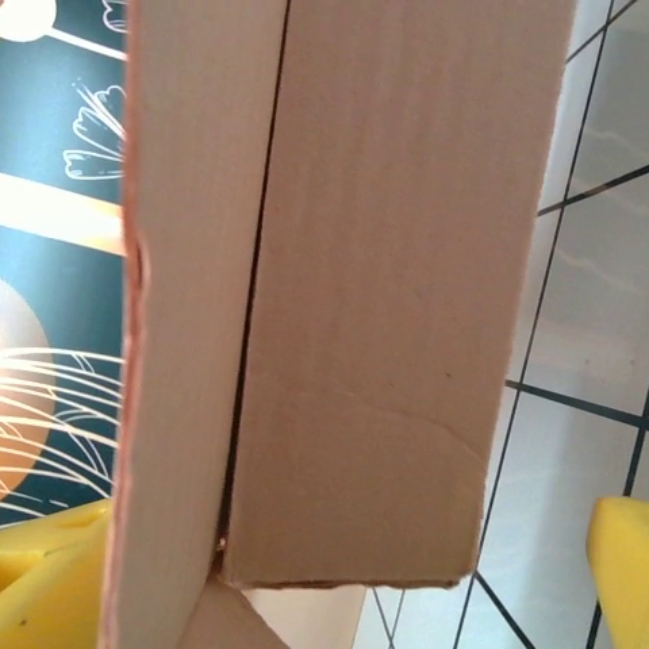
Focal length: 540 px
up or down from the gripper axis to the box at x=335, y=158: Up.
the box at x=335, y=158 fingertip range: 0.06 meters.
